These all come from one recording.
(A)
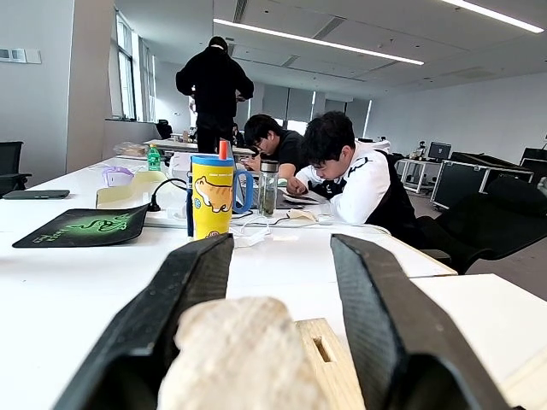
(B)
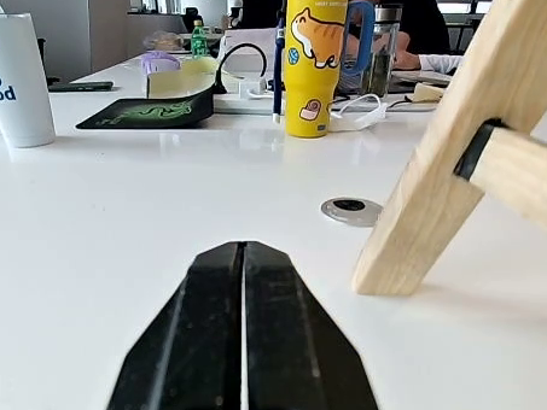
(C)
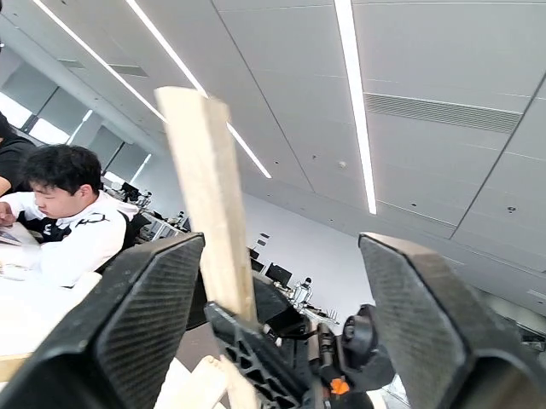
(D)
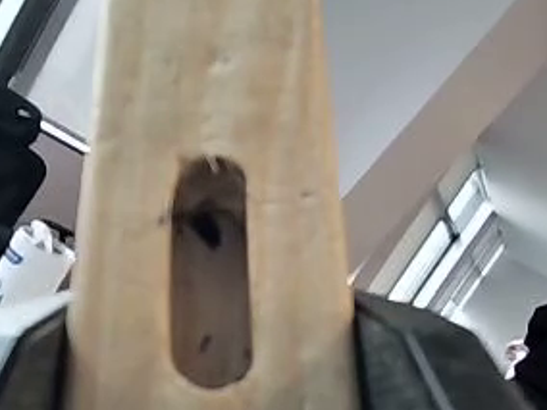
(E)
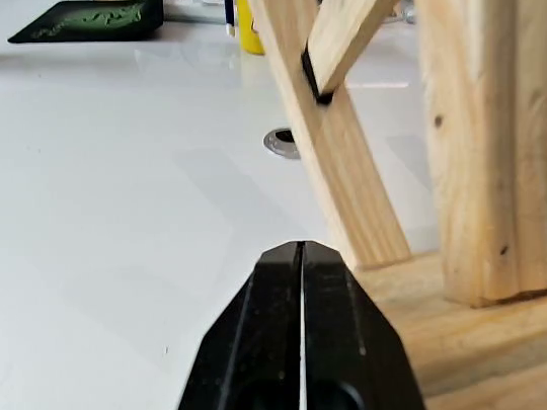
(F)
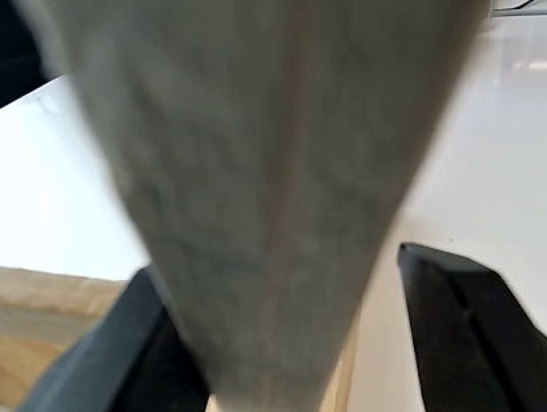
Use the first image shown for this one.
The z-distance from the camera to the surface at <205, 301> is 7.3 cm.
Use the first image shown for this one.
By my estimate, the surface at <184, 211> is 67.9 cm from the camera.
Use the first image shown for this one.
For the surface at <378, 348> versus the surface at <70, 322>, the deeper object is the surface at <70, 322>.
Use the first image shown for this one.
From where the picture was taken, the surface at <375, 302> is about 6.2 cm away.
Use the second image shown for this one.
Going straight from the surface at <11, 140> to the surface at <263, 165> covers 36.9 cm.
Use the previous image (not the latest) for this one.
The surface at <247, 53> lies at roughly 54.4 cm from the camera.
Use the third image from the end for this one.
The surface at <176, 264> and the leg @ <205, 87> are 2.9 cm apart.
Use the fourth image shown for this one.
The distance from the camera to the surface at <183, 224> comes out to 8.7 cm.
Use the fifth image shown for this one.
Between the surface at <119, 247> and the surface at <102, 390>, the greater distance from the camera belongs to the surface at <119, 247>.
